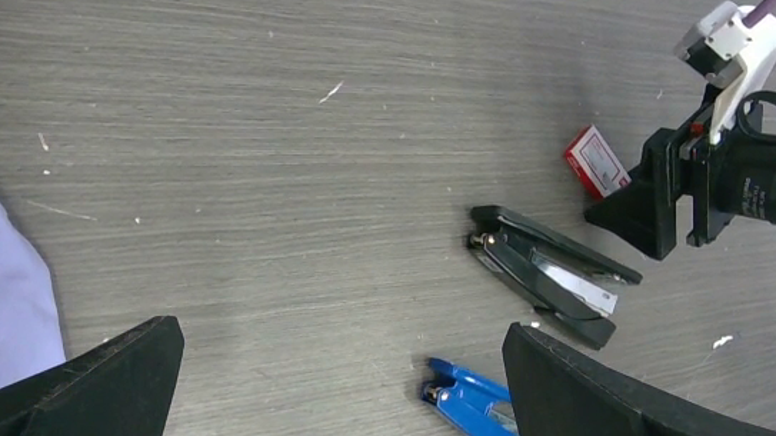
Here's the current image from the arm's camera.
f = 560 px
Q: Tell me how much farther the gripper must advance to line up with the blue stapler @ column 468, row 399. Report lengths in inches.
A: About 3.7 in.
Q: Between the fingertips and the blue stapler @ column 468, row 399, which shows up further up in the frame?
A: The fingertips.
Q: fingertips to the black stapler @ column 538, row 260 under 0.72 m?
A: Yes.
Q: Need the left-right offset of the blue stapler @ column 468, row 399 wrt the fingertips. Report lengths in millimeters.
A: 85 mm to the right.
